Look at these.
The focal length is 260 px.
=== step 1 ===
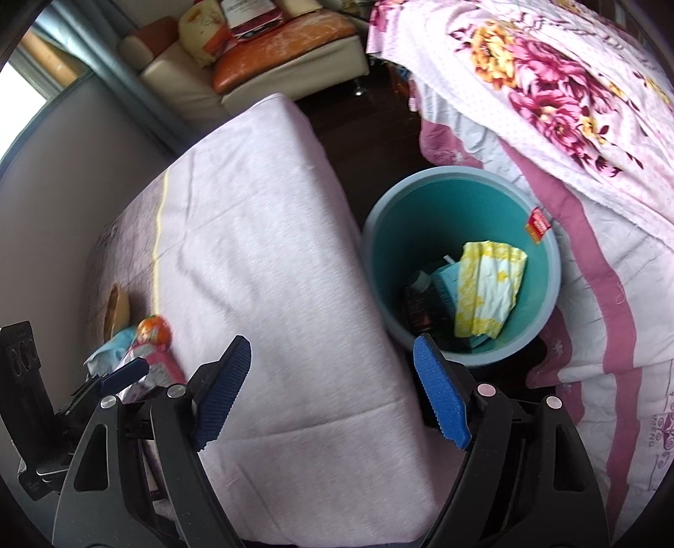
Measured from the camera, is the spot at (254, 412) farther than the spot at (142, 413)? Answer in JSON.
{"estimate": true}
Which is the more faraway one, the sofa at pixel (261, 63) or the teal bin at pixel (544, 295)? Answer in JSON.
{"estimate": "sofa"}
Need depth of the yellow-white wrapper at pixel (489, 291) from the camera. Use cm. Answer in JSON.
{"estimate_cm": 29.9}
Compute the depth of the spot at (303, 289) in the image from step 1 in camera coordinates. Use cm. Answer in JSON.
{"estimate_cm": 22.8}
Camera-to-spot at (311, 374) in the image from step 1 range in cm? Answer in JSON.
{"estimate_cm": 19.9}
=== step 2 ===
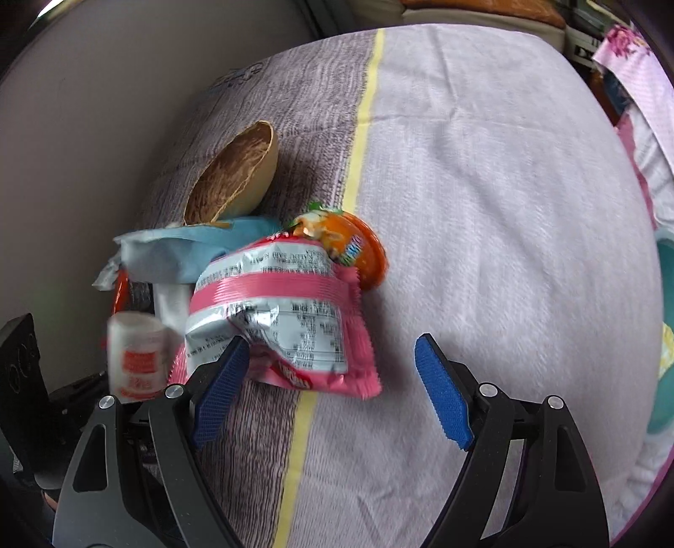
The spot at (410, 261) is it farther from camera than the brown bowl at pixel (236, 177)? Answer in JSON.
{"estimate": false}
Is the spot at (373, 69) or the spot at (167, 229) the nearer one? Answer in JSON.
{"estimate": "spot at (167, 229)"}
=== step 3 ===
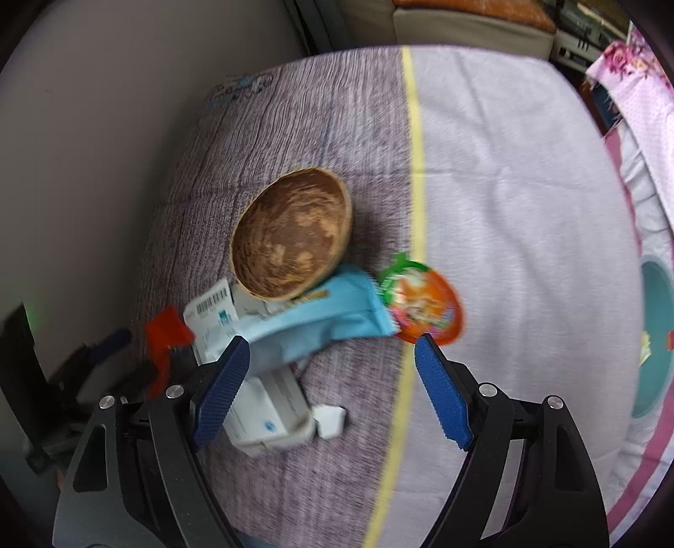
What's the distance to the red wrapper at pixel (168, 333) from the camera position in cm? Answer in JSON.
{"estimate_cm": 18.6}
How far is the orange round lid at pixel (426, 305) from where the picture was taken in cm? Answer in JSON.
{"estimate_cm": 15.4}
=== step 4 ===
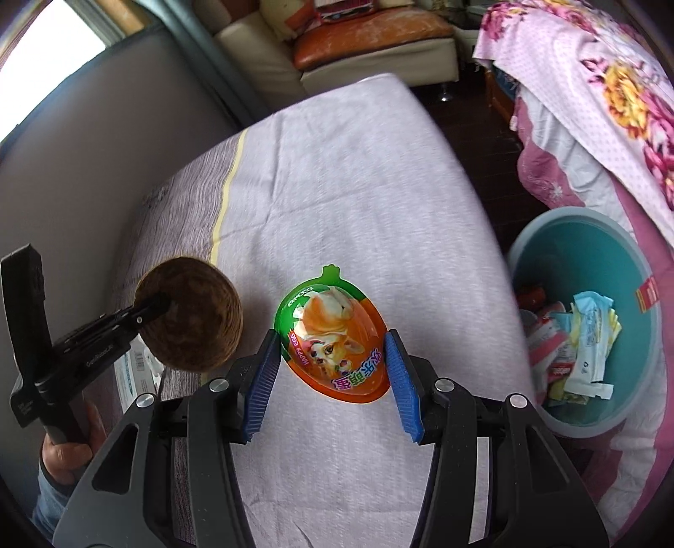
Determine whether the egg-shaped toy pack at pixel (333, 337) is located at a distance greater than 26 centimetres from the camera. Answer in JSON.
{"estimate": false}
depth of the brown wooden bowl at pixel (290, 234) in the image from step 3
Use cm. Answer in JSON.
{"estimate_cm": 21.5}
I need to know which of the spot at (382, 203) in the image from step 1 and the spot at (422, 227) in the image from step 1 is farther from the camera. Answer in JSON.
{"estimate": "spot at (422, 227) in the image from step 1"}
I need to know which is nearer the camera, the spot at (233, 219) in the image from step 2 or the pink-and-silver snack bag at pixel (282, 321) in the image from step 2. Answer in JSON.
{"estimate": "pink-and-silver snack bag at pixel (282, 321) in the image from step 2"}
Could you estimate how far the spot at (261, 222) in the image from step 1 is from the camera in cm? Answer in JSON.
{"estimate_cm": 27.1}
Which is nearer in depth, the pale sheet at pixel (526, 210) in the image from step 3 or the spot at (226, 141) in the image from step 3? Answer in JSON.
{"estimate": "pale sheet at pixel (526, 210) in the image from step 3"}
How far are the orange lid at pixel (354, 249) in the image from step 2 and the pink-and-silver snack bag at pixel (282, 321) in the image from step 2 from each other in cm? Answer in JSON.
{"estimate_cm": 5.8}
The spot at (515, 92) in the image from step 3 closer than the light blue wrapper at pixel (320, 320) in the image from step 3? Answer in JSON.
{"estimate": false}
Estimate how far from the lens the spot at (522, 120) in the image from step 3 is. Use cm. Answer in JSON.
{"estimate_cm": 17.9}
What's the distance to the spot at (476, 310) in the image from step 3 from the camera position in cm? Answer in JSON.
{"estimate_cm": 16.3}
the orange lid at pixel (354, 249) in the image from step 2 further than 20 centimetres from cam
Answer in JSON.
{"estimate": false}
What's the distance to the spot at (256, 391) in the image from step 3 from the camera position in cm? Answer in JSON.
{"estimate_cm": 17.1}
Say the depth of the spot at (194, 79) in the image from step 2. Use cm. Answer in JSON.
{"estimate_cm": 38.8}
